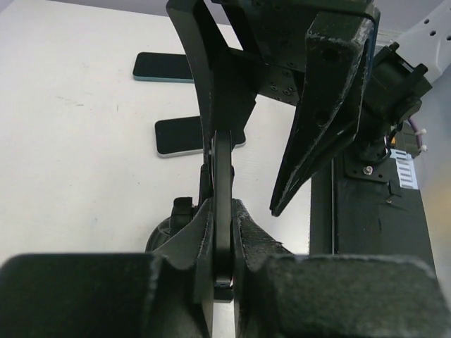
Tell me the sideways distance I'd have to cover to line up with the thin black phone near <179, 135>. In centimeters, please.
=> Estimate: 7.7 cm left.
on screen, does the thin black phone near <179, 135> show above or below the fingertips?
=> The thin black phone near <179, 135> appears above the fingertips in the picture.
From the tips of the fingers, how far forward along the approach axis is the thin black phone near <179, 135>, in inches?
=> 10.0 in from the fingertips.
